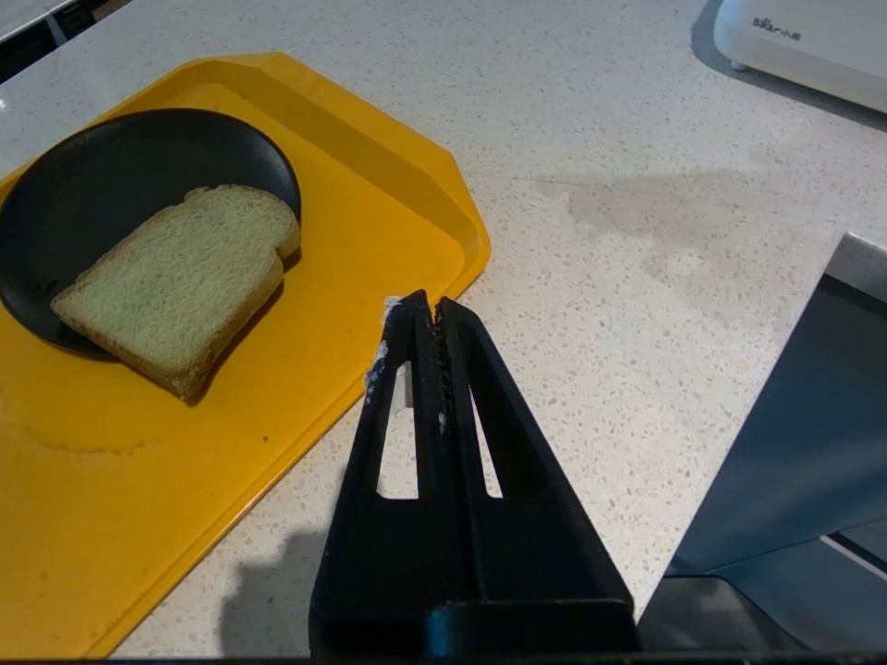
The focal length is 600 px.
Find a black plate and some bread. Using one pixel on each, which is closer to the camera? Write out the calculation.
Black plate: at (119, 172), depth ≈ 41.9 cm
Bread: at (176, 287), depth ≈ 34.3 cm
Comparison: 34.3 < 41.9
Closer to the camera: bread
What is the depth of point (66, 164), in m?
0.42
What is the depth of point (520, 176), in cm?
43.3
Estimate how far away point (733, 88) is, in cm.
47.6
